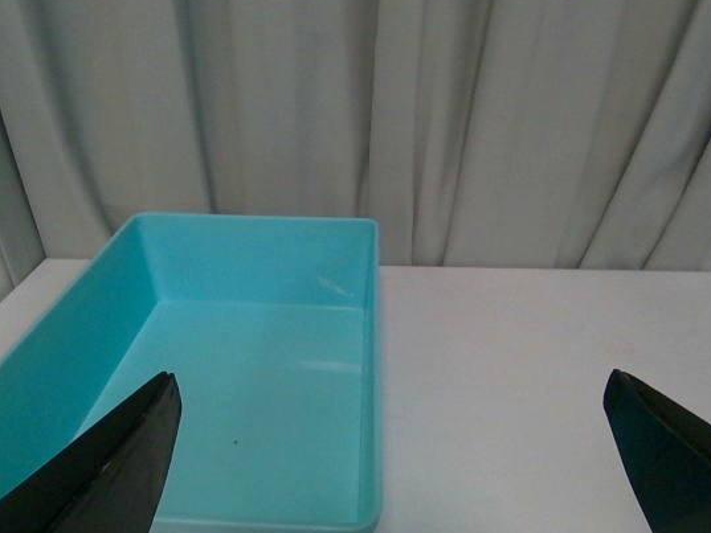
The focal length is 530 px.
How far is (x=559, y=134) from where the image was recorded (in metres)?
0.522

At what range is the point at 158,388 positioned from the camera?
3.52 inches

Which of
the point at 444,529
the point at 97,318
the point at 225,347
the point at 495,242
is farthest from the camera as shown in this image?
the point at 495,242

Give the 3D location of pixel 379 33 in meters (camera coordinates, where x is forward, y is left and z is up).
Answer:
(0.466, -0.021, 0.206)

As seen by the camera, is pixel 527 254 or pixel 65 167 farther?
pixel 527 254

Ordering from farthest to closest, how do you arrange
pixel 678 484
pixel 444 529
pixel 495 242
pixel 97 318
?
pixel 495 242
pixel 97 318
pixel 444 529
pixel 678 484

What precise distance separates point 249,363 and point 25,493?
1.375ft

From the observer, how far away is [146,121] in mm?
510

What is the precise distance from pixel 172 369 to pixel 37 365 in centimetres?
12.4

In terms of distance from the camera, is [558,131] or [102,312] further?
[558,131]

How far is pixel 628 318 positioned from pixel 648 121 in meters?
0.199

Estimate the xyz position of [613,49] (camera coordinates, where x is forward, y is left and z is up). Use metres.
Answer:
(0.478, -0.231, 0.195)

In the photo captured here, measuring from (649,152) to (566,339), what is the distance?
0.679ft

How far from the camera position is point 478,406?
445mm

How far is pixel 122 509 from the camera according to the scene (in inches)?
3.05

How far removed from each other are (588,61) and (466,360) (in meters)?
0.294

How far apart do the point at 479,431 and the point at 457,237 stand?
0.247 m

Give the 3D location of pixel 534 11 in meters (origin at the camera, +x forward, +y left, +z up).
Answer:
(0.453, -0.153, 0.218)

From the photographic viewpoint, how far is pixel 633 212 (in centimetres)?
58.6

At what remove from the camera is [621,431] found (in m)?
0.098

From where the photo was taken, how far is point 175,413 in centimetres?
9.7

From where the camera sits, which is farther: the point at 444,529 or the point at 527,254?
the point at 527,254

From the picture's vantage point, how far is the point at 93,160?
559mm
